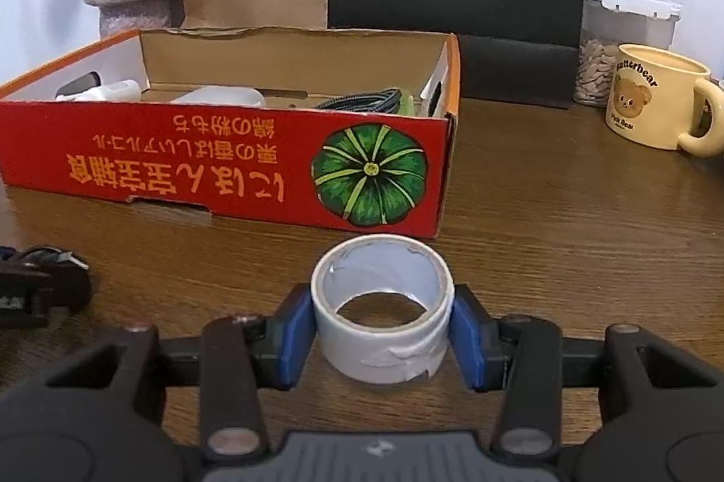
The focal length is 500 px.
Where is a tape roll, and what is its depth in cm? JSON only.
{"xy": [379, 261], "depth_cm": 15.5}
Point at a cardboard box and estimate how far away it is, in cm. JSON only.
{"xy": [289, 162], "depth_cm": 25.4}
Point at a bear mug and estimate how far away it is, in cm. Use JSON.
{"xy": [660, 90], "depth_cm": 37.9}
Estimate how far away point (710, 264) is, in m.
0.246
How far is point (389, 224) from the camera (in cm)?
26.4
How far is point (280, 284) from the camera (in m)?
0.230
